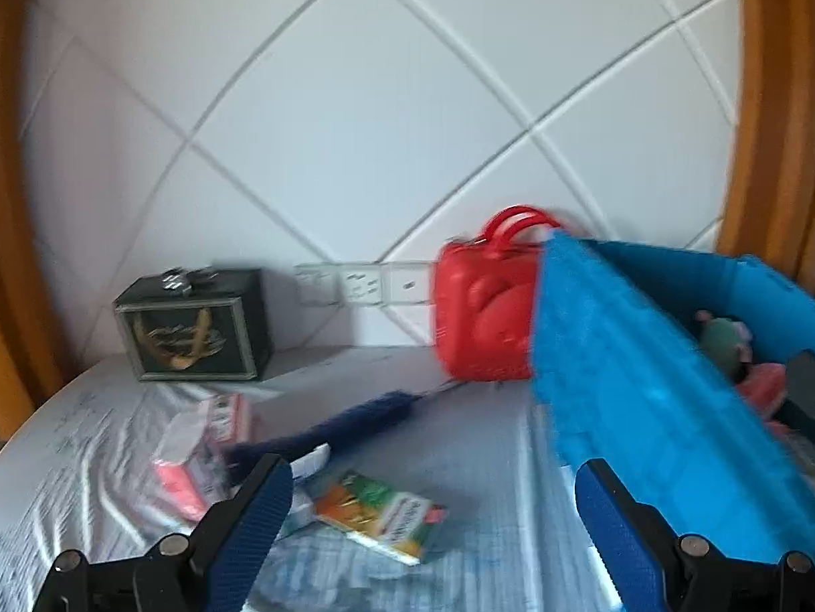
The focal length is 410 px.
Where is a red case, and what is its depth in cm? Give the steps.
Position in the image: (486, 318)
Endpoints: (469, 381), (504, 209)
Size in the image = sqrt((504 - 469)^2 + (381 - 209)^2) = 176 px
Real size ≈ 29.3 cm
Distance from the camera = focal length * real size / size in the image = 410 * 29.3 / 176 = 68.3 cm
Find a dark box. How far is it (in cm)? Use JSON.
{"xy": [194, 325], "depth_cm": 60.6}
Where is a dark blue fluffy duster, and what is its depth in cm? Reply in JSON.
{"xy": [332, 425], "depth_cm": 55.7}
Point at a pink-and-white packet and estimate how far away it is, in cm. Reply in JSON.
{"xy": [197, 452], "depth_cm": 40.8}
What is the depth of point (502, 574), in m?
0.400
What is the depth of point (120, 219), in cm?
59.8
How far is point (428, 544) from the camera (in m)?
0.418
